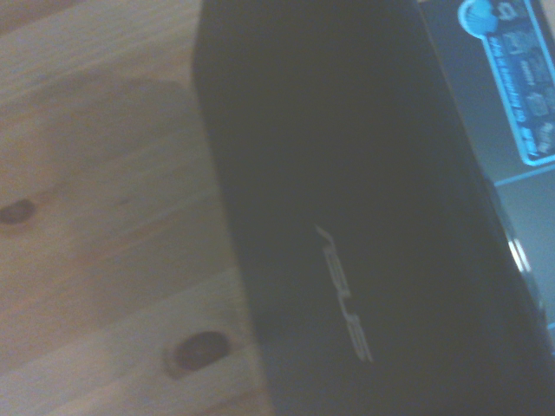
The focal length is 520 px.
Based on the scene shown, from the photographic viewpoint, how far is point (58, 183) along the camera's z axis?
31.2cm

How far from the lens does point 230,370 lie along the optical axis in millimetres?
298

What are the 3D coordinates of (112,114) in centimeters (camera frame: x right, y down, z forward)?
(-9.8, -6.0, 31.9)

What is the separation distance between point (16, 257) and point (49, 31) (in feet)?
0.458

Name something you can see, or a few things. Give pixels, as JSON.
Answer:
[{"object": "silver logo", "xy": [345, 293]}]

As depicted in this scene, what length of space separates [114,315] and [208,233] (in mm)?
71

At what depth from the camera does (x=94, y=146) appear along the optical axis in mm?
316

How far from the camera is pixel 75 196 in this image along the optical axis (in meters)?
0.311

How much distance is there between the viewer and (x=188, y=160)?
0.315m

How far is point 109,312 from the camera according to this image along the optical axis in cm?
30.2

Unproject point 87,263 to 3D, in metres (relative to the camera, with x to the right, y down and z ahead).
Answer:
(-0.109, 0.029, 0.306)

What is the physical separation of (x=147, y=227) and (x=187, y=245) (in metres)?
0.026

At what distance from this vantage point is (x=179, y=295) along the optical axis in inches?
11.96

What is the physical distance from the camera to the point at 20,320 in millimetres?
301

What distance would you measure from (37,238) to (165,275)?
0.253 feet
